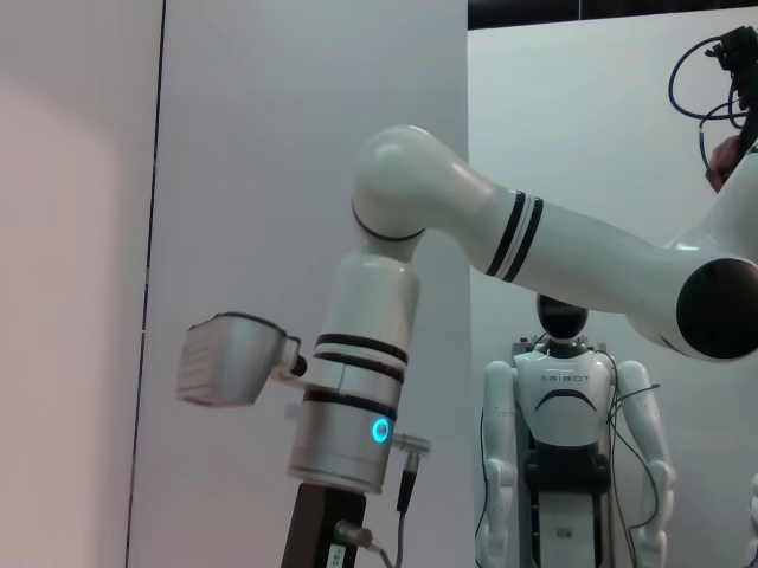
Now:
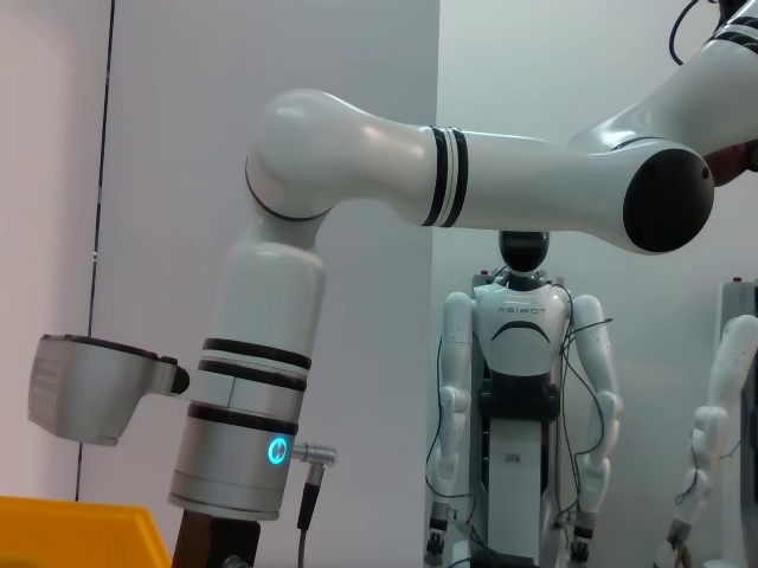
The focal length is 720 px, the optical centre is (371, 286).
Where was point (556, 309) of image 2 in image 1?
[600, 376]
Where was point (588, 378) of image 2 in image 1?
[638, 446]
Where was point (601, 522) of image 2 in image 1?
out of view
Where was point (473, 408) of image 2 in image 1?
[520, 482]
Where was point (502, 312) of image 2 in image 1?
[545, 381]
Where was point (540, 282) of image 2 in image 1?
[582, 348]
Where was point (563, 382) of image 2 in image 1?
[612, 453]
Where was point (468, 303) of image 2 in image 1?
[509, 372]
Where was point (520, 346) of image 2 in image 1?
[565, 415]
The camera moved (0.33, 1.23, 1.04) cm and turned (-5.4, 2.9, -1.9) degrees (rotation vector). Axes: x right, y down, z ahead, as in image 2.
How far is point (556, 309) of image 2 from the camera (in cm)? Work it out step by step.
In image 1: (600, 376)
Lens distortion: small
Without the rotation = (600, 376) rotated by (5.4, -2.9, 1.9) degrees = (557, 314)
Disparity in y = 314 - 309 = 5 px, too small to triangulate
Depth by eye ≈ 235.8 cm
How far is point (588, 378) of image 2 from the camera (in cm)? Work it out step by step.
In image 1: (638, 446)
Lens distortion: small
Without the rotation = (638, 446) rotated by (5.4, -2.9, 1.9) degrees = (589, 382)
Disparity in y = 382 - 378 = 4 px, too small to triangulate
Depth by eye ≈ 235.1 cm
